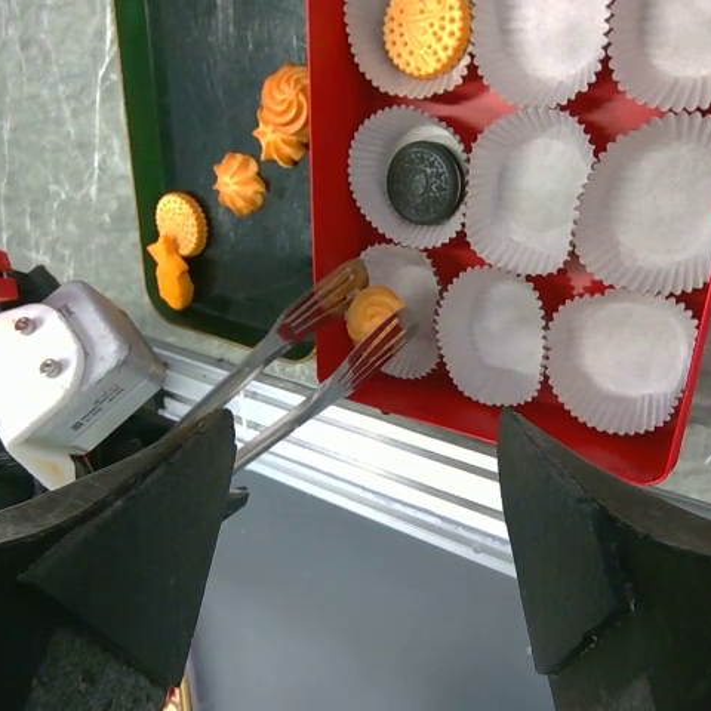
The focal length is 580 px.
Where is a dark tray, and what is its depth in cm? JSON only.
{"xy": [199, 58], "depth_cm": 40.1}
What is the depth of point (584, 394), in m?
0.32
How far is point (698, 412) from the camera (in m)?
0.30
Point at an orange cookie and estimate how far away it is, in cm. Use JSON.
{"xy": [425, 30], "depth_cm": 30.1}
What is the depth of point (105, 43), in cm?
44.6
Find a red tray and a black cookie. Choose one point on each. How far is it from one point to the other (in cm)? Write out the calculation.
Red tray: pixel (344, 97), depth ≈ 31.6 cm
Black cookie: pixel (425, 174), depth ≈ 32.4 cm
Offset across the image ≈ 6.0 cm
Depth offset = 32.4 - 31.6 = 0.8 cm
Distance = √(offset across the image² + depth offset²) = √(6.0² + 0.8²) = 6.1 cm
